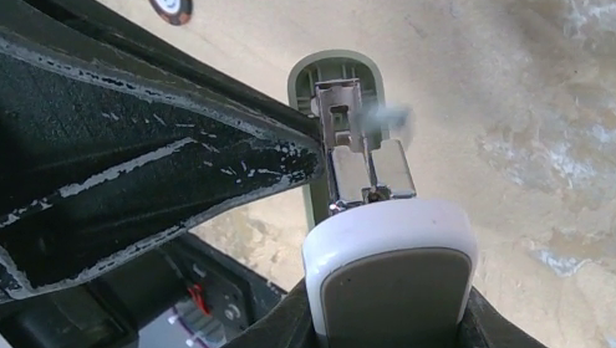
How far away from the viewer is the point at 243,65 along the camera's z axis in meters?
0.312

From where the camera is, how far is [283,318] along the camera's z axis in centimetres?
10.4

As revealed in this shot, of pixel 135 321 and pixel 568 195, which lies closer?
pixel 568 195

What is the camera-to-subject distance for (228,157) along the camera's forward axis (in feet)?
0.472

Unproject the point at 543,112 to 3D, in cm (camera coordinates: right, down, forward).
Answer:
(8.9, -2.4, 19.6)

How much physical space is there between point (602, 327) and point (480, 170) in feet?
0.296

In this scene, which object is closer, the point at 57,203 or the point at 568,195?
the point at 57,203

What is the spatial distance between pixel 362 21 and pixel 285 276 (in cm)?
21.8

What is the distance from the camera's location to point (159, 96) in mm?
128

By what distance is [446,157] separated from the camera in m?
0.240

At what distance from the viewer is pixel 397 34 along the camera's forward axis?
228 mm

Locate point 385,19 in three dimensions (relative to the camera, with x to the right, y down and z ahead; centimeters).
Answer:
(3.3, -6.5, 22.9)

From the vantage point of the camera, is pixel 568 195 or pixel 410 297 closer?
pixel 410 297

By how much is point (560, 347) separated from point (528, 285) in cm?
3.8

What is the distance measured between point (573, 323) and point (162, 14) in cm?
28.2

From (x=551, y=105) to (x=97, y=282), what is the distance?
0.387 m

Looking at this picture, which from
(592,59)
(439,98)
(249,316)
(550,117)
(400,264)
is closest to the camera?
(400,264)

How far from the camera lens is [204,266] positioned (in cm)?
46.5

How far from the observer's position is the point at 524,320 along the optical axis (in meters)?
0.252

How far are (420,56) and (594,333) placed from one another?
0.148 metres

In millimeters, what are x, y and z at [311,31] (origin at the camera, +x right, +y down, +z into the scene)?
(3, -67, 263)

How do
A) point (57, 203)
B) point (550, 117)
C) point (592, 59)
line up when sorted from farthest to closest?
point (550, 117), point (592, 59), point (57, 203)

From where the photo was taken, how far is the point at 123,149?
0.136 metres
